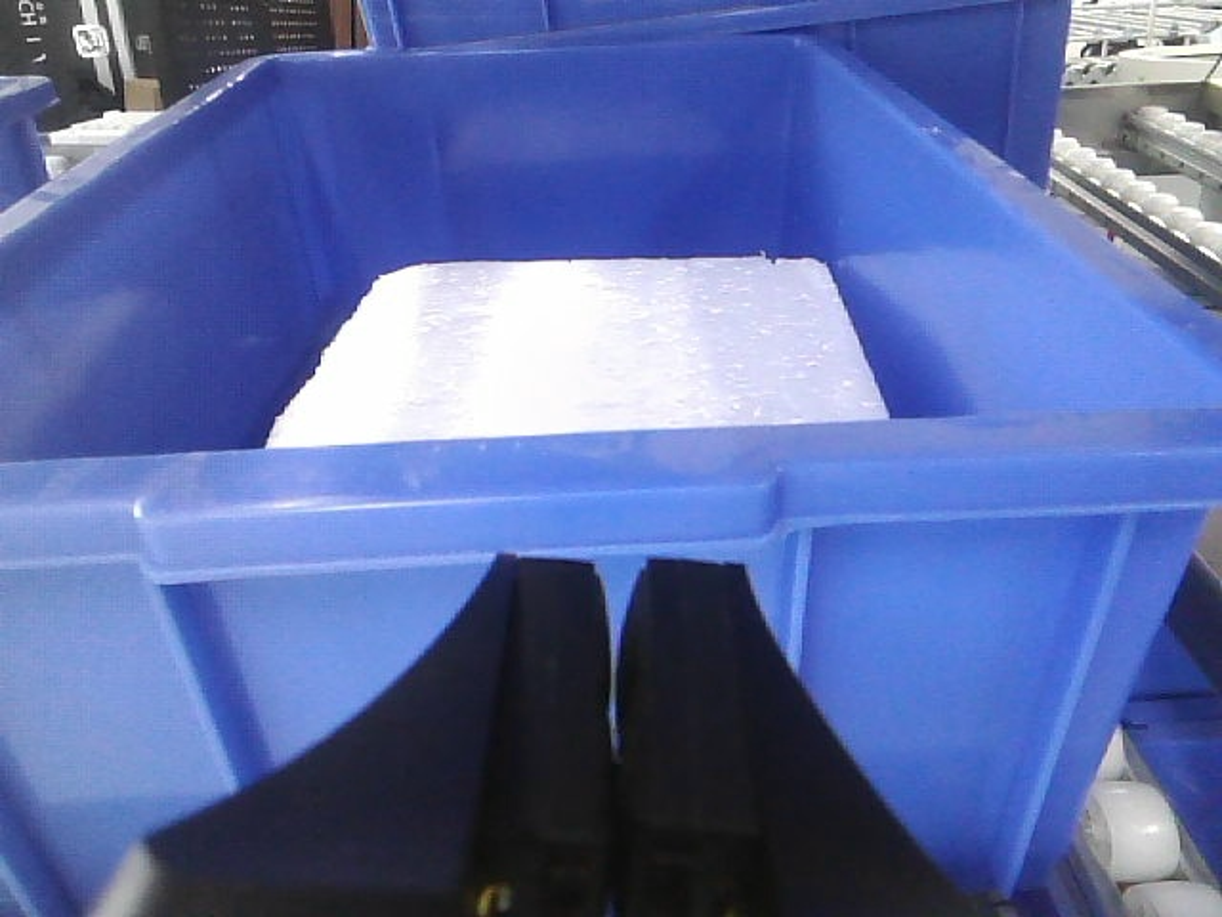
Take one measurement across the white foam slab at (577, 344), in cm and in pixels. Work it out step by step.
True size ≈ 24.1 cm
Opposite edges: (323, 356), (853, 332)
Apparent size = √((853 - 323)² + (356 - 332)²) = 531 px
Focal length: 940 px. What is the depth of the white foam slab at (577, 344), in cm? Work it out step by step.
Distance from the camera = focal length · true size / apparent size = 940 · 24.1 / 531 = 42.7 cm
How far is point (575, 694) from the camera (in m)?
0.092
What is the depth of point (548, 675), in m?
0.094
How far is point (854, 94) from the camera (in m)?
0.477
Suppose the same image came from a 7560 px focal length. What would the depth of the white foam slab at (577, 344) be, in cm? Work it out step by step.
Distance from the camera = focal length · true size / apparent size = 7560 · 24.1 / 531 = 343.1 cm
